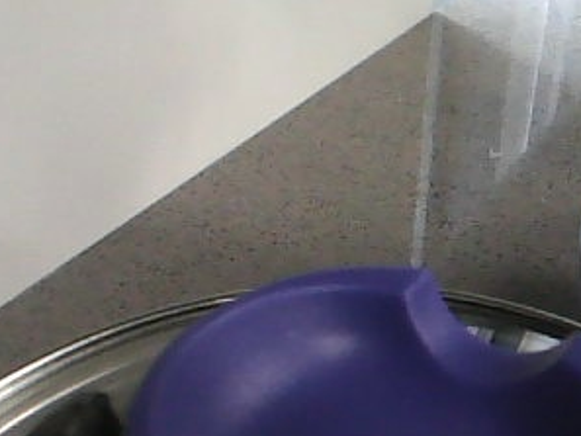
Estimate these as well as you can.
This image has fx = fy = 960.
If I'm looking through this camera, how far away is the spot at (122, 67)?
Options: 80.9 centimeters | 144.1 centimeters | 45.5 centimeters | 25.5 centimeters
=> 45.5 centimeters
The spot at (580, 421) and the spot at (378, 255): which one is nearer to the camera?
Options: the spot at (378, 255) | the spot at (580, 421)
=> the spot at (580, 421)
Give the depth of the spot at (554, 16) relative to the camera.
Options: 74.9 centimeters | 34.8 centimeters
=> 74.9 centimeters
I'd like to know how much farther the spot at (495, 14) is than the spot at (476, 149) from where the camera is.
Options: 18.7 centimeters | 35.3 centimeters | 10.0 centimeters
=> 18.7 centimeters
